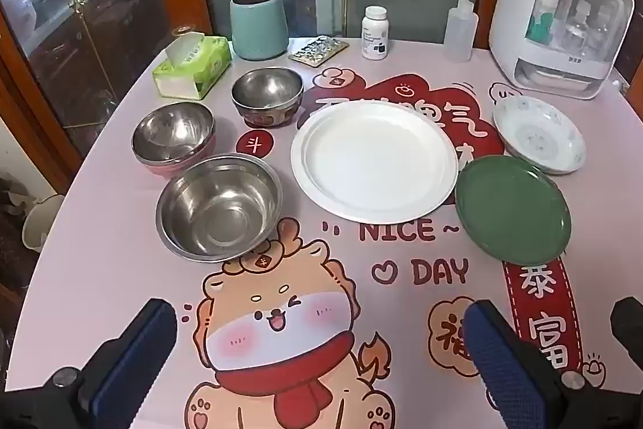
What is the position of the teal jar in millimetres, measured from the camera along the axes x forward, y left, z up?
(592, 106, 337)
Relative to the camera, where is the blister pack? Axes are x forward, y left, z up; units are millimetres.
(662, -7, 307)
